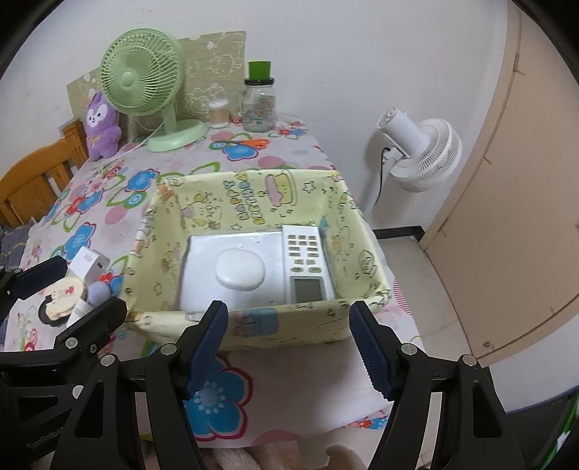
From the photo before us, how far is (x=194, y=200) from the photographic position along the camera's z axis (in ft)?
0.75

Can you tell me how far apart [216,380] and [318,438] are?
4.46 inches

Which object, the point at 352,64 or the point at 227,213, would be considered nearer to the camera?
the point at 227,213

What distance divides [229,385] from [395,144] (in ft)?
2.33

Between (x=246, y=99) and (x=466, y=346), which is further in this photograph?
(x=466, y=346)

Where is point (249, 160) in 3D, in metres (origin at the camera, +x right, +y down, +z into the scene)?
(-0.075, -0.173, 0.414)

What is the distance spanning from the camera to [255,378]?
0.605 feet

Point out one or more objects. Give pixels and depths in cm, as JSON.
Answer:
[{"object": "white remote control", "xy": [305, 268], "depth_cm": 23.2}, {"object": "yellow cartoon-print fabric basket", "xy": [253, 203], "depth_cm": 24.3}, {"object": "white fan", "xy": [419, 152], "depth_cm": 54.6}, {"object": "white oval case", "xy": [240, 269], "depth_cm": 22.9}]

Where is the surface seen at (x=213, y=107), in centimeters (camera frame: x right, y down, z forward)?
(-19.4, -36.7, 47.6)

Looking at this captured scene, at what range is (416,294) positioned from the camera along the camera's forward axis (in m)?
1.06

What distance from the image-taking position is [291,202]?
0.25 meters

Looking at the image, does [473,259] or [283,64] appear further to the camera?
[473,259]

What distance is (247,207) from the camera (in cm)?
24.7

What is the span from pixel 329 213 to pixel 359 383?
0.18m

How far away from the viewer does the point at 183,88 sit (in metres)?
0.46

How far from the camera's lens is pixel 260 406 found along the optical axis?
0.17 m

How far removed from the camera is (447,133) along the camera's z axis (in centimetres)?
46.1

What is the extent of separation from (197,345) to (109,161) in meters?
0.64
